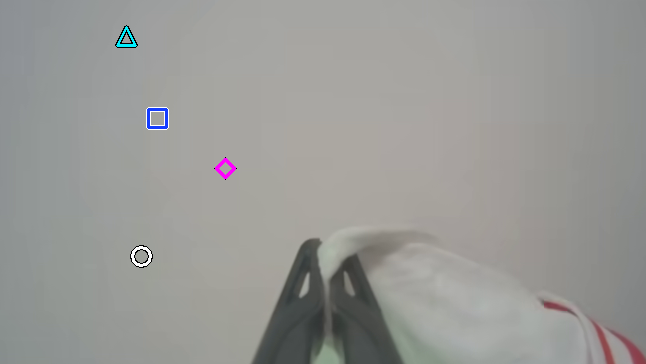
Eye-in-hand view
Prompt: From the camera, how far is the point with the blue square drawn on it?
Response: 355 mm.

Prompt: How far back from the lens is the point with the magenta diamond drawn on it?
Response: 365 mm.

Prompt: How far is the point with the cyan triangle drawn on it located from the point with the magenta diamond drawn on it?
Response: 149 mm.

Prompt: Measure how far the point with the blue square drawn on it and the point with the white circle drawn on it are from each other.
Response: 139 mm.

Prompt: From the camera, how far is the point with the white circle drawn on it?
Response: 364 mm.

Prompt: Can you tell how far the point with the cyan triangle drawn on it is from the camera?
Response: 347 mm.

